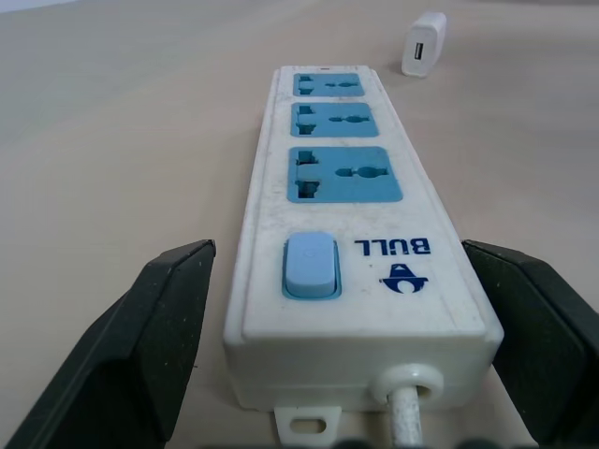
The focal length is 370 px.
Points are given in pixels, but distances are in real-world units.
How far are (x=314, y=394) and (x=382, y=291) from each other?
3.0 cm

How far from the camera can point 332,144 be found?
0.428 feet

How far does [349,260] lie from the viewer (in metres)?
0.086

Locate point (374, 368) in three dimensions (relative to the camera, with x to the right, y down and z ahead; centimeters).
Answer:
(1.6, 3.0, 7.8)

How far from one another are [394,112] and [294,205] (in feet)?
0.252

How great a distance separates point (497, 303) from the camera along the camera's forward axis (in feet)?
0.270

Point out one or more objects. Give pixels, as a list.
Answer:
- thin white cord [404,412]

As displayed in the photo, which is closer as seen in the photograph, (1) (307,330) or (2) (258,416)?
(1) (307,330)

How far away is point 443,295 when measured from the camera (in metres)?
0.078

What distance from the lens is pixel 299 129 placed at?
144 mm

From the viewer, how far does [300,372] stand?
0.262ft

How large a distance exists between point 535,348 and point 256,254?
6.0 centimetres

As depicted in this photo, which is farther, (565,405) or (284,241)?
(284,241)

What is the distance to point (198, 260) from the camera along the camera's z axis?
90 millimetres

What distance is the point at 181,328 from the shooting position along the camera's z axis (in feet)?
0.250

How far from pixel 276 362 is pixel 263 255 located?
24 millimetres

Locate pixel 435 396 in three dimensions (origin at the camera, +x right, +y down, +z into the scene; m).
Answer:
(0.030, 0.038, 0.081)
